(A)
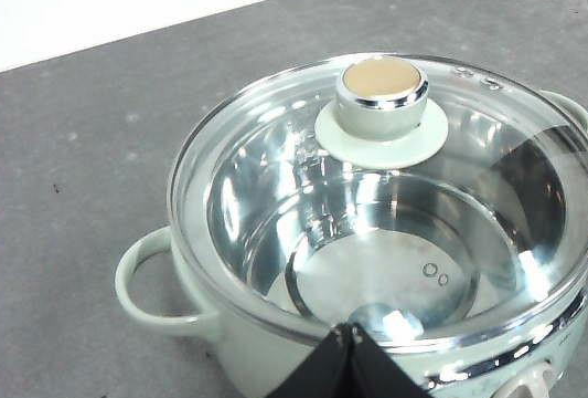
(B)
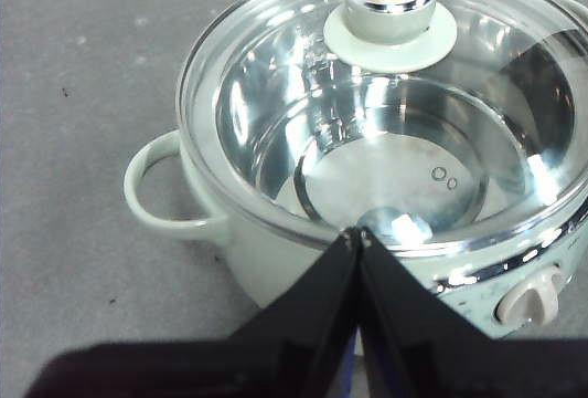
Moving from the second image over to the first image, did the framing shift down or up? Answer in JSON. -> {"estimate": "up"}
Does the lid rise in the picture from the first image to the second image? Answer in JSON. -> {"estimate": "yes"}
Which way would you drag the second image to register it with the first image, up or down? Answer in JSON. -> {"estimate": "down"}
